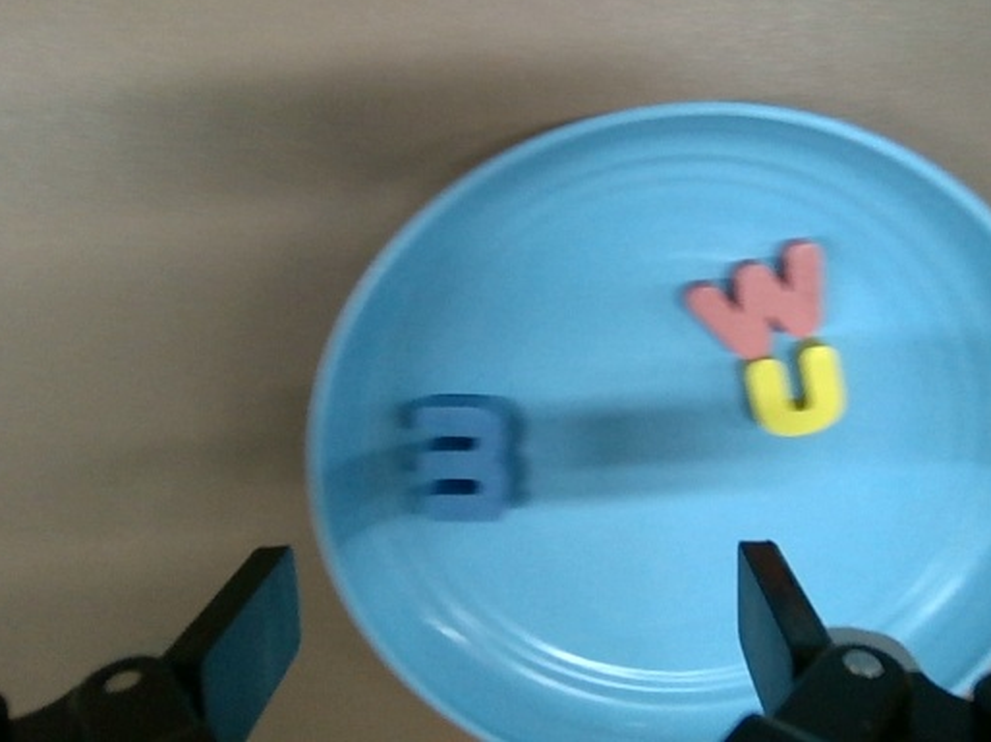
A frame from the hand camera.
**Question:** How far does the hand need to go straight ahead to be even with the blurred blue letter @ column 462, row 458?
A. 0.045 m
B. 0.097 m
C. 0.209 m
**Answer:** A

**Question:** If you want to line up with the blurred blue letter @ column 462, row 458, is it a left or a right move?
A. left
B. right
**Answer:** A

